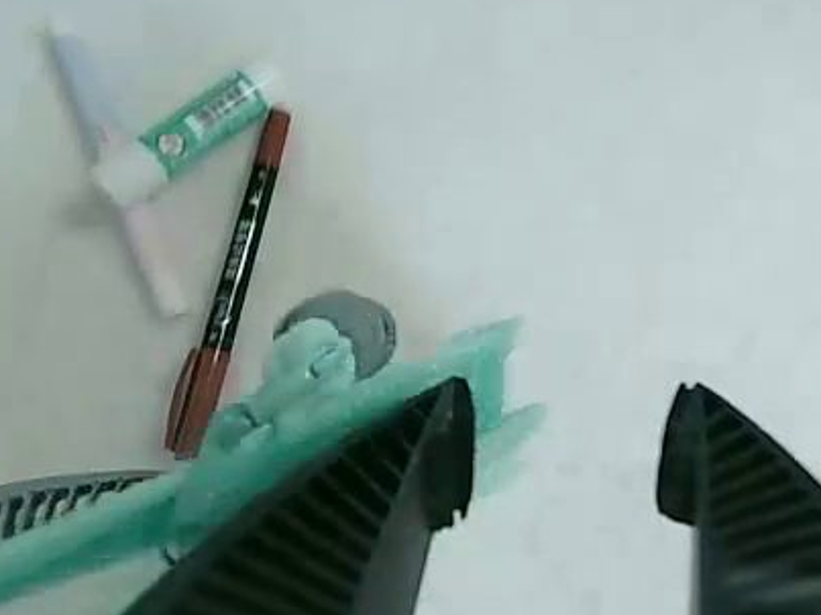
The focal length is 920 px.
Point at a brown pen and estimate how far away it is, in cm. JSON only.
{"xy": [239, 275], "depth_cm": 34.4}
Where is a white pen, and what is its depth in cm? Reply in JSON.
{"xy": [84, 88], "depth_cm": 36.1}
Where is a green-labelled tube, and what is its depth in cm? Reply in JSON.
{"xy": [200, 119], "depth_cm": 35.3}
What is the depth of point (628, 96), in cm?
37.0
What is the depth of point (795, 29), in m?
0.380
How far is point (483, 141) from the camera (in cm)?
36.3
